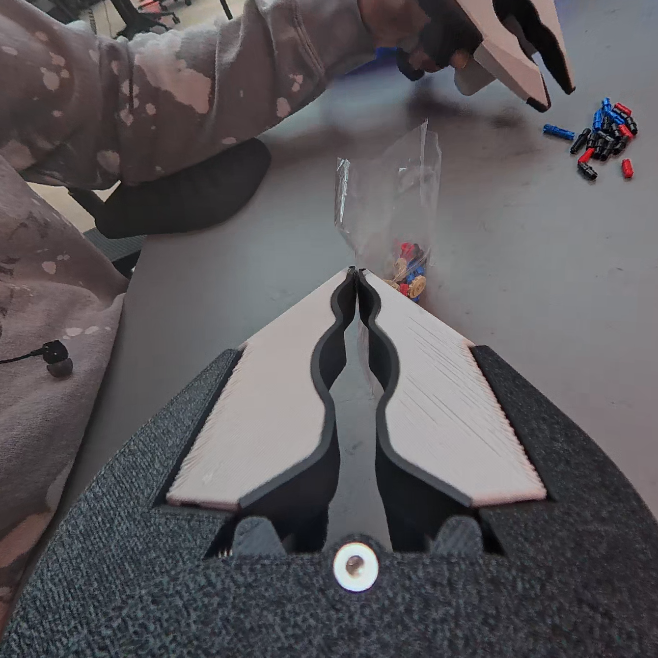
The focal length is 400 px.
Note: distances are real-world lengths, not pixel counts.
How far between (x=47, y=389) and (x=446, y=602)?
0.860 feet

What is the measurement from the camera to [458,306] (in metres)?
0.221

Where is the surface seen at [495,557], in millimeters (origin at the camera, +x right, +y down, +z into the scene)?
(22, 30, 52)

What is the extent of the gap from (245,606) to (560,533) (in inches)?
1.80

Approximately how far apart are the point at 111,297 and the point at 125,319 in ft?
0.112

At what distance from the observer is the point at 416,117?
1.146 ft

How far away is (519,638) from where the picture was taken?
0.045 m

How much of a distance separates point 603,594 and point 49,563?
0.250ft

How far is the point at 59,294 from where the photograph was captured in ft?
0.936

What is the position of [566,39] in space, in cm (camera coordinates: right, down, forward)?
(22.7, -27.7, 34.4)

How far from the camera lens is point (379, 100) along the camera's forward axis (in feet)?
1.277

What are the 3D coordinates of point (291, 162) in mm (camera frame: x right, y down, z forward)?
(-33, -161, 375)

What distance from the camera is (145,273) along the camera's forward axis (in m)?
0.344

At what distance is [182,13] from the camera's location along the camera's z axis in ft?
13.017

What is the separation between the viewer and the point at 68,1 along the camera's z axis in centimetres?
369.9

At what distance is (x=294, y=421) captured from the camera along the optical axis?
79 millimetres
